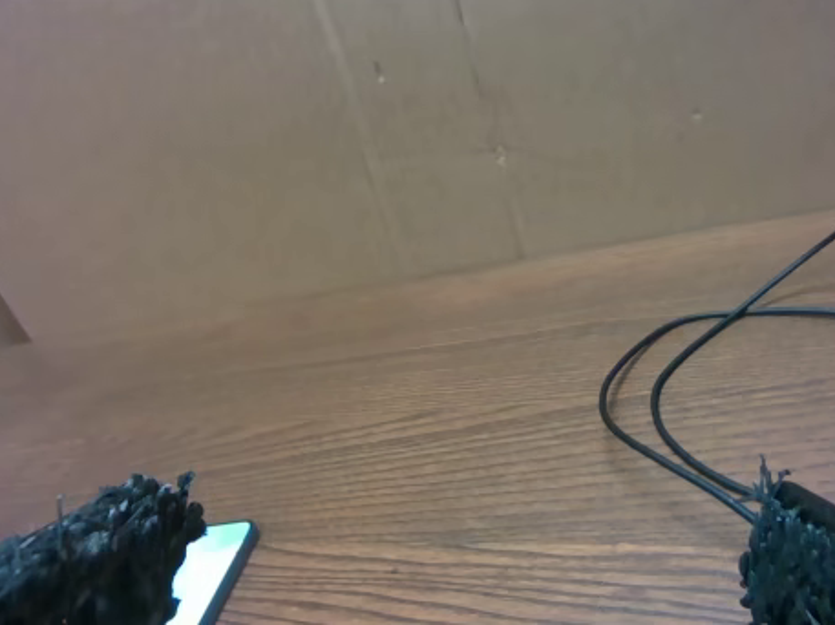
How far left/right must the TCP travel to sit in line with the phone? 6.3 inches left
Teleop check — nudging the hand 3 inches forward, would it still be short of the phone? yes
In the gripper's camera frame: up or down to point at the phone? down
